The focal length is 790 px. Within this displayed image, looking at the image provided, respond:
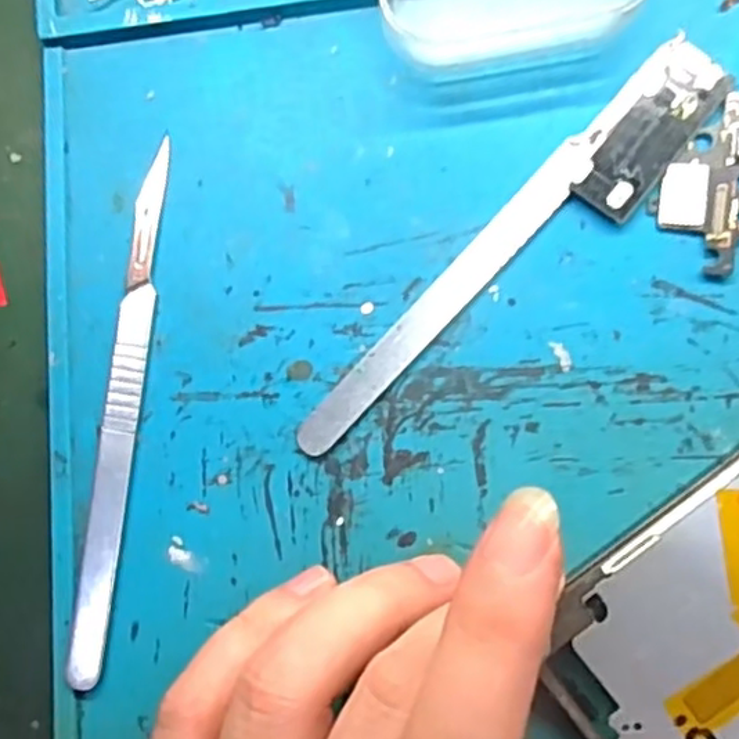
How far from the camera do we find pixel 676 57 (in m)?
0.198

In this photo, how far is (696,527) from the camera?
176mm

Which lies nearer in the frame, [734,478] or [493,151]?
[734,478]

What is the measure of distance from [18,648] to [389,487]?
0.326 ft

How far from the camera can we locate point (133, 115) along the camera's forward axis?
0.672 ft

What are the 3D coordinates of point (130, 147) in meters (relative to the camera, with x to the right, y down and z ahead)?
(-0.063, -0.057, 0.203)

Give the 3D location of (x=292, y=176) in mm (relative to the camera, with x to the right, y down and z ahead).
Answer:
(-20, -48, 200)

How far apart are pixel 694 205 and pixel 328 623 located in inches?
5.00

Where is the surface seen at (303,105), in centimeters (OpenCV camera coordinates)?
(-1.8, -6.6, 20.3)

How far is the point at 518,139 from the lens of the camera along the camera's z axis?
200 mm

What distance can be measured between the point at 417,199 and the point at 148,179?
0.225 ft

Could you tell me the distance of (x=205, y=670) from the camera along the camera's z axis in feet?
0.529

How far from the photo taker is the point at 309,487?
188 millimetres

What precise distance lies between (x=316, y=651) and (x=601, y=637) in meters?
0.065

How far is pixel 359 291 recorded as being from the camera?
196 millimetres

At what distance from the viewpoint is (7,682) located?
0.606 feet

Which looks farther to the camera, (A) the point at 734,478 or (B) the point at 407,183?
(B) the point at 407,183

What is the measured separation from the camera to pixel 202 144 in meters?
0.202

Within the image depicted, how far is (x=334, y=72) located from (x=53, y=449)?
118 millimetres

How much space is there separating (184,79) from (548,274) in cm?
10.5
